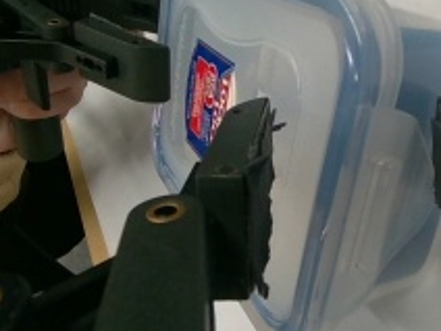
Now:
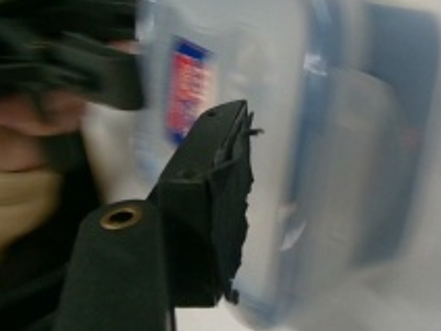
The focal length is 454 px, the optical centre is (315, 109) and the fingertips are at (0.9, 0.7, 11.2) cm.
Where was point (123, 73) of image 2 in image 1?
[153, 64]
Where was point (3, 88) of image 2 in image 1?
[10, 64]
